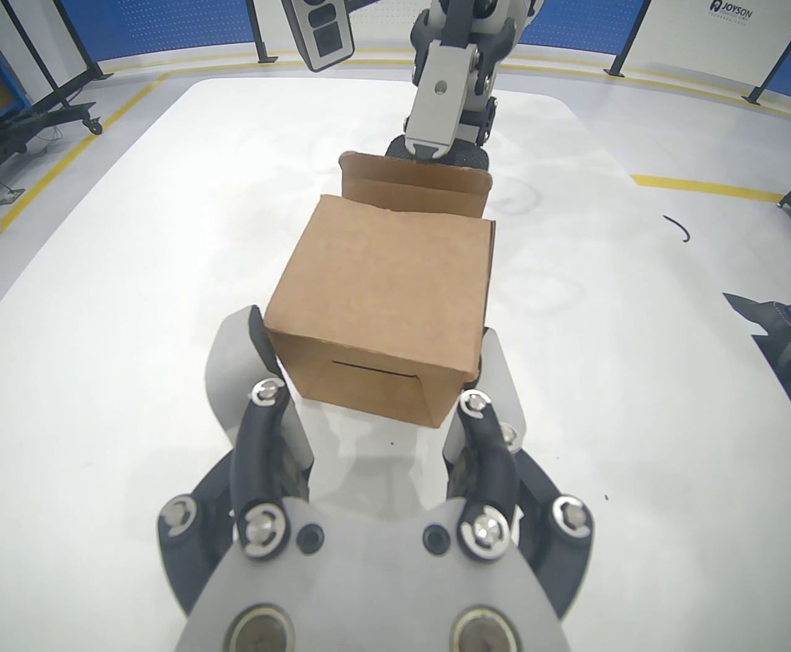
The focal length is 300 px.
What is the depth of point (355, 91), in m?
0.43
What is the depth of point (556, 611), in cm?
5.5
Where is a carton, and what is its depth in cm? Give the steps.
Location: (383, 278)
Endpoints: (283, 274), (485, 302)
Span in the image = √((485 - 283)² + (302 - 274)²) = 204 px
True span ≈ 8.0 cm
Depth = focal length · true span / span in the image = 300 · 8.0 / 204 = 11.8 cm
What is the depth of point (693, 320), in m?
0.21
